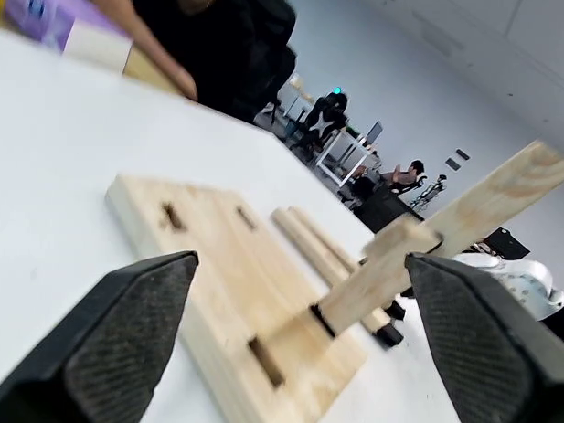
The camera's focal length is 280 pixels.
For the surface at (452, 396) versus the surface at (184, 376), the deeper object is the surface at (184, 376).
The surface at (147, 353) has a depth from the camera of 7 centimetres.
The surface at (53, 20) and the surface at (92, 47) are 5 centimetres apart.
The surface at (186, 339) lies at a distance from the surface at (184, 376) of about 2 centimetres.
In the comparison between the surface at (186, 339) and the surface at (92, 47), the closer to the camera is the surface at (186, 339).
